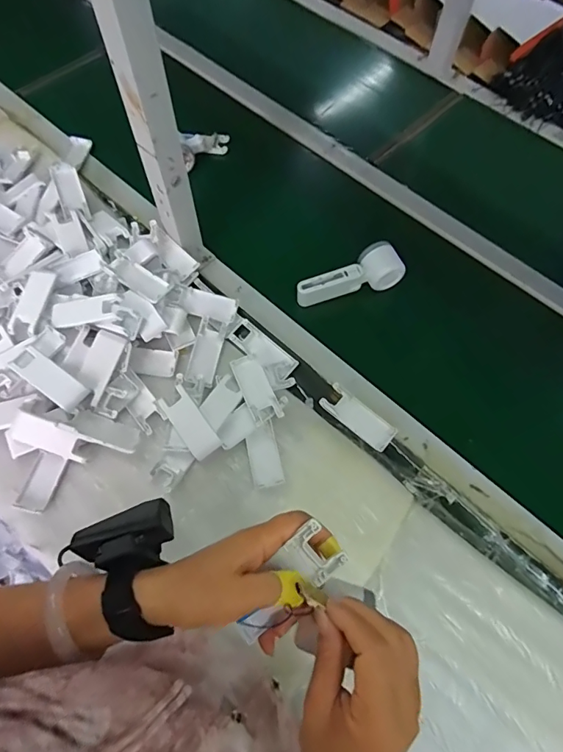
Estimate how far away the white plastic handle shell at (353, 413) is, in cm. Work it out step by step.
Edges: (321, 398), (385, 448)
Physical size ≈ 11.0 cm
Apparent size = √((385 − 321)² + (448 − 398)²) = 81 px
Focal length ≈ 440 px
Distance = focal length × physical size ÷ apparent size = 440 × 11.0 ÷ 81 = 59.8 cm
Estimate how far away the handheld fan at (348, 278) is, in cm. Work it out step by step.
Edges: (300, 306), (398, 255)
Physical size ≈ 16.9 cm
Apparent size = √((398 − 300)² + (306 − 255)²) = 110 px
Distance = focal length × physical size ÷ apparent size = 440 × 16.9 ÷ 110 = 67.6 cm
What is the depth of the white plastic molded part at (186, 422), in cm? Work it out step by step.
Edges: (176, 386), (219, 447)
Physical size ≈ 9.8 cm
Apparent size = √((219 − 176)² + (447 − 386)²) = 75 px
Distance = focal length × physical size ÷ apparent size = 440 × 9.8 ÷ 75 = 57.5 cm
